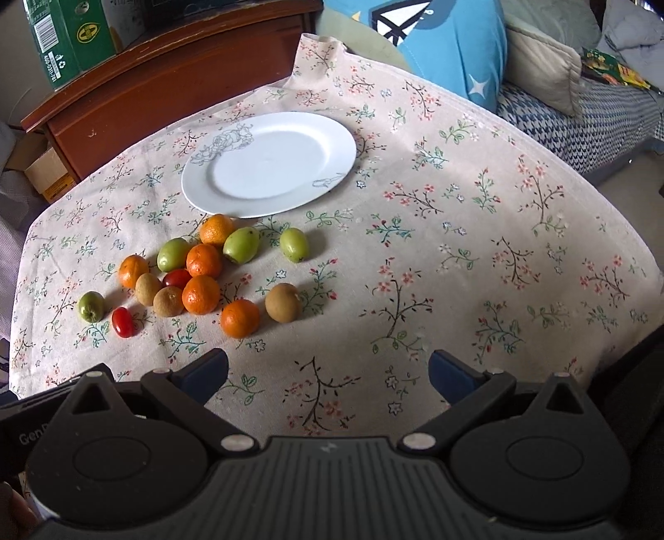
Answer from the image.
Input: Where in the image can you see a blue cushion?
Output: (448, 45)
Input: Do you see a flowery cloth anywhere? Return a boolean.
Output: True
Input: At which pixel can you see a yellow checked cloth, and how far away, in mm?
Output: No yellow checked cloth visible
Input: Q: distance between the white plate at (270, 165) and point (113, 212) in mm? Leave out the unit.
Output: 217
